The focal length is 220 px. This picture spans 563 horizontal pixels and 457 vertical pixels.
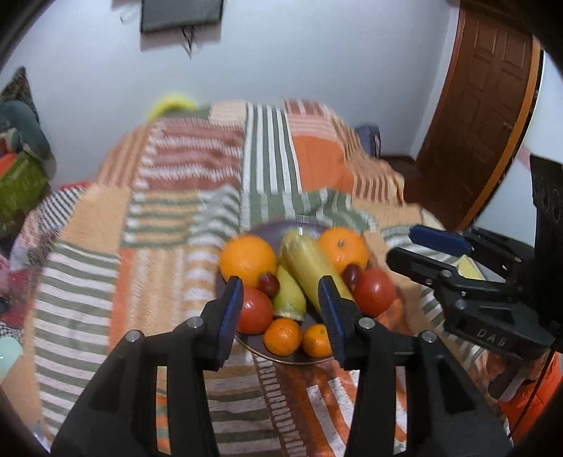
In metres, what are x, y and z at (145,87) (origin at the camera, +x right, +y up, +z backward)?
(-0.702, 0.718, -0.771)

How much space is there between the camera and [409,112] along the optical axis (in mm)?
1494

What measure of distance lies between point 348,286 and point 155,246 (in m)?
0.253

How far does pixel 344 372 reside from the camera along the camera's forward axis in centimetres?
17.6

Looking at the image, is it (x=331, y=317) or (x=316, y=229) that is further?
(x=316, y=229)

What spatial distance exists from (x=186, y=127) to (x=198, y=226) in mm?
238

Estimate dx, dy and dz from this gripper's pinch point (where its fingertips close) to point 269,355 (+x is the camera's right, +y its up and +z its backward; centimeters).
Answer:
(-1.3, -8.9, -5.1)

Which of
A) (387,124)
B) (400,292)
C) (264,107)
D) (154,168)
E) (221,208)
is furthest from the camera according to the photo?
(387,124)

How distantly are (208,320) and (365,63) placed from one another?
5.299 ft

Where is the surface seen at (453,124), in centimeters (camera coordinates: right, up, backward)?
(153.6, 91.5, -132.3)

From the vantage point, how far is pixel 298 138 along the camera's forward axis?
0.458m

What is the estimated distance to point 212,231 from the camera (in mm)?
266

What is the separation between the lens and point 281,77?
1.018 metres

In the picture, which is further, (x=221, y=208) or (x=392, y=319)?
(x=221, y=208)

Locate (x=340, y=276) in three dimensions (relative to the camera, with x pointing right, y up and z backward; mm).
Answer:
(59, -51, -211)

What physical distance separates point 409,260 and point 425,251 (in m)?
0.224

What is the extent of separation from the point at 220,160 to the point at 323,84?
1136 millimetres

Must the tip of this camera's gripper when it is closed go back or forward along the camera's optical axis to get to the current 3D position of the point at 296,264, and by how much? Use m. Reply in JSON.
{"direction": "forward", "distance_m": 0.075}

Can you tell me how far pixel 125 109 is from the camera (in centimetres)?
79.9

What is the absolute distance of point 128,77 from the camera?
2.238 feet

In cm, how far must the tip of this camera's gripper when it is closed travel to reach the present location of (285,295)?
8.7

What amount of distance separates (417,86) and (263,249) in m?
2.015

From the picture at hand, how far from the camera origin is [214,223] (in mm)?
276

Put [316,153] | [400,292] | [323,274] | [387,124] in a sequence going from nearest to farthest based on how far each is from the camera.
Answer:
1. [323,274]
2. [400,292]
3. [316,153]
4. [387,124]

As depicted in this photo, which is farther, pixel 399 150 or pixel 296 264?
pixel 399 150

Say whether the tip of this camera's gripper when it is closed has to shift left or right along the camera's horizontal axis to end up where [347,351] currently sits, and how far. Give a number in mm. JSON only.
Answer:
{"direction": "right", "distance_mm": 25}

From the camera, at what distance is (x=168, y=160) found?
33.1 centimetres
